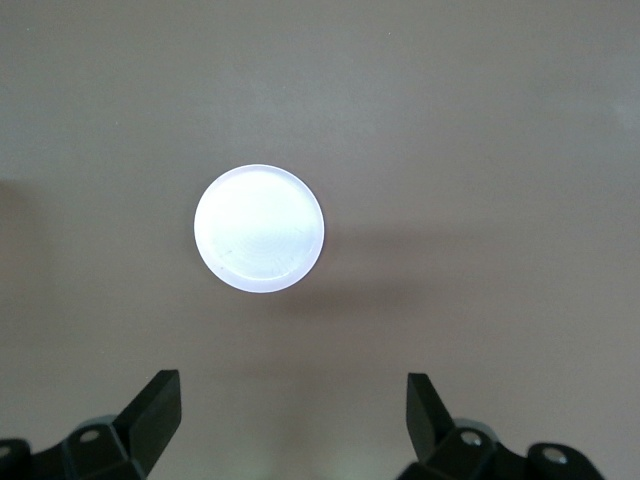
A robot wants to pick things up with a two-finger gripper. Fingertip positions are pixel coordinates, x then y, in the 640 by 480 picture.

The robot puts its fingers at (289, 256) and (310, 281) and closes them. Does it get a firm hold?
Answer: Yes

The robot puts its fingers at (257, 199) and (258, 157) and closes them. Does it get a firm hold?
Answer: Yes

